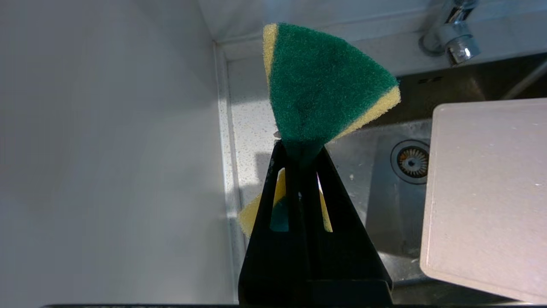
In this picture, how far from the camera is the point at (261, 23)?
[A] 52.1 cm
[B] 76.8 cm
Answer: A
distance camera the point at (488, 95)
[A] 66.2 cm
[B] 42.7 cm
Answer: A
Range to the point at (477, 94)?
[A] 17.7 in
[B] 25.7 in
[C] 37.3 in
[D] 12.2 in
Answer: B
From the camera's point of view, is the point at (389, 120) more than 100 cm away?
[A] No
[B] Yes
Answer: A
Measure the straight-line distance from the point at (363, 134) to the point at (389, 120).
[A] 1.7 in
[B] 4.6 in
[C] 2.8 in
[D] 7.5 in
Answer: C
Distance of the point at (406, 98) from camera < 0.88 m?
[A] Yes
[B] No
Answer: A
